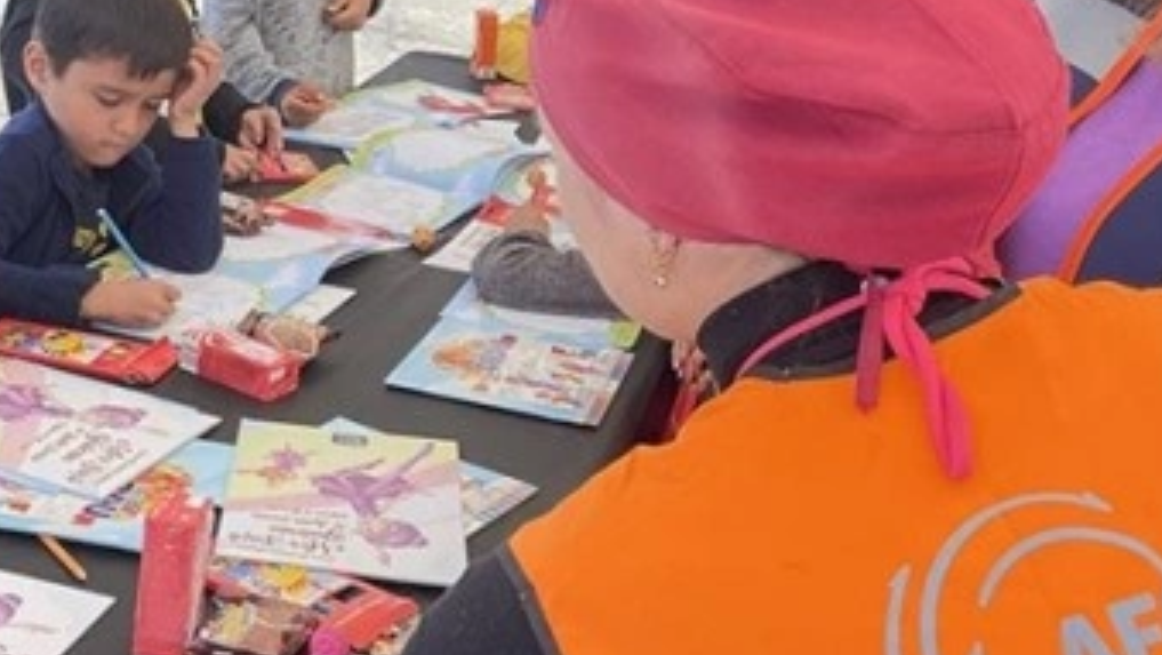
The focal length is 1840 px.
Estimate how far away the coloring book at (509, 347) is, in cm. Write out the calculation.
Edge pixels: (422, 336), (622, 383)
True size ~ 26.3 cm
Size in pixels = sqrt((622 - 422)**2 + (383 - 336)**2) = 205 px
Distance from the camera = focal length * true size / size in pixels = 1840 * 26.3 / 205 = 236.1 cm
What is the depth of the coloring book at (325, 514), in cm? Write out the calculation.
Edge pixels: (221, 499), (467, 531)
True size ~ 25.4 cm
Size in pixels = sqrt((467 - 221)**2 + (531 - 499)**2) = 248 px
Distance from the camera = focal length * true size / size in pixels = 1840 * 25.4 / 248 = 188.5 cm
